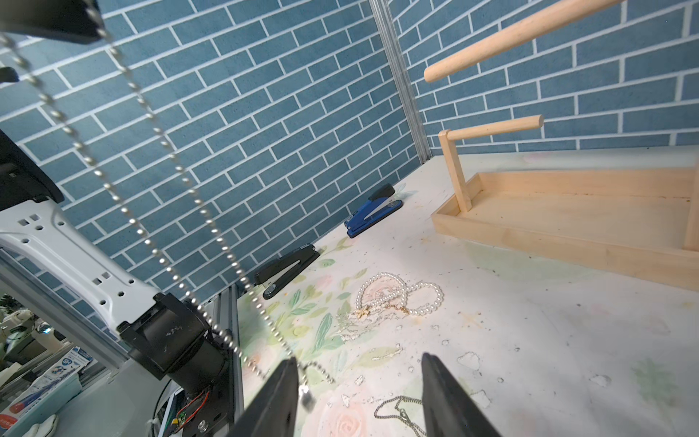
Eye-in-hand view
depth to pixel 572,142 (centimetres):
51.3
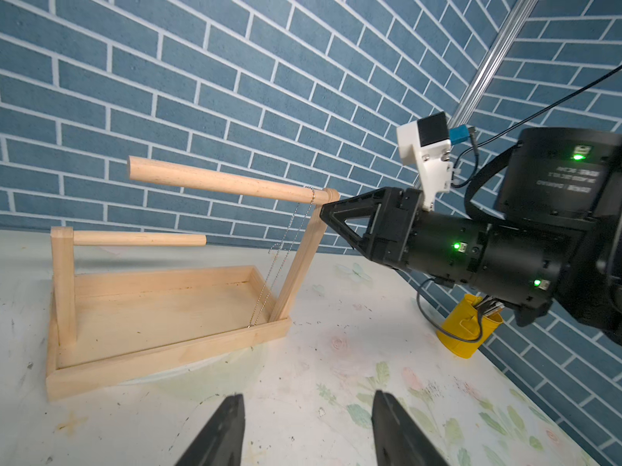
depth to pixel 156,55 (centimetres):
40.7
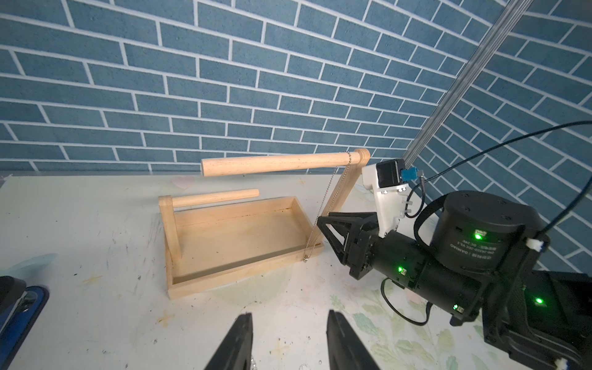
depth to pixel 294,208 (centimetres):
53.1
